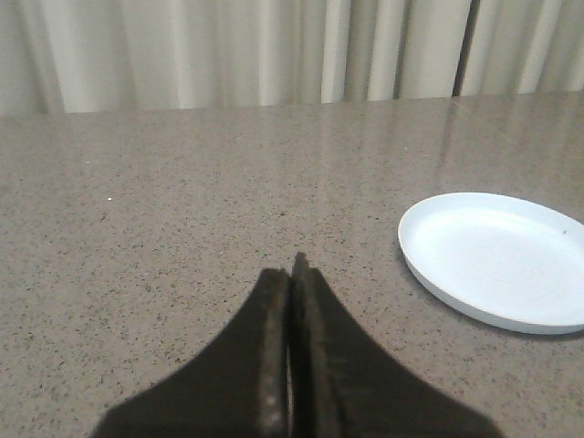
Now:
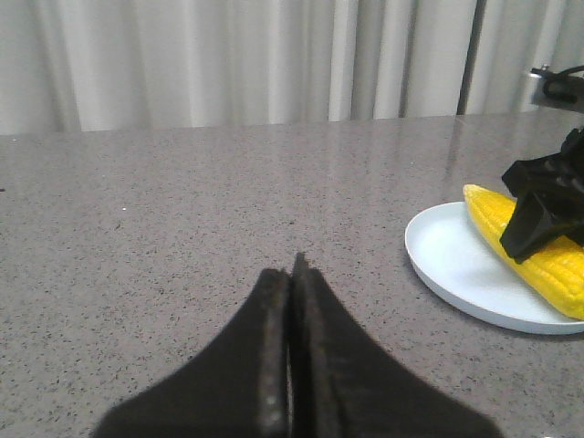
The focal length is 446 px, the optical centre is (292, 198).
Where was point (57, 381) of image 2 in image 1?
[39, 386]
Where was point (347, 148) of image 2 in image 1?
[339, 132]
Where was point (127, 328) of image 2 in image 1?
[112, 329]
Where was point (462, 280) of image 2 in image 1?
[455, 275]
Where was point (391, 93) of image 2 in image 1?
[386, 74]
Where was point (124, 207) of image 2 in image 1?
[109, 197]
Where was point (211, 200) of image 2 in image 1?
[199, 189]
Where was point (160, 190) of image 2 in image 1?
[146, 178]
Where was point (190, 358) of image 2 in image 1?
[179, 360]
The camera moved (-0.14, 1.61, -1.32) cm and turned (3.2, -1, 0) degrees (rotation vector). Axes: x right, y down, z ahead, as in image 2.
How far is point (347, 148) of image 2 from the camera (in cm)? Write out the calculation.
In image 1: (339, 132)
Lens distortion: small
Corrected for the turn = (339, 132) rotated by (-3.2, 1, 0) degrees = (347, 157)
Shift in y = 157 - 148 = 9 px, too small to triangulate
Estimated depth ≈ 67.3 cm
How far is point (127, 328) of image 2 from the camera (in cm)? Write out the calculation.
In image 1: (112, 329)
Lens distortion: small
Corrected for the turn = (112, 329) rotated by (-3.2, 1, 0) degrees = (118, 356)
Shift in y = 356 - 328 = 28 px
Pixels from centre = 356 - 198 = 158 px
Depth = (focal length * move down - pixels from centre * move ahead) / shift = (446 * 1.61 - 158 * (-1.32)) / 28 = (718.06 - (-208.56)) / 28 = 926.62 / 28 = 33.1 cm
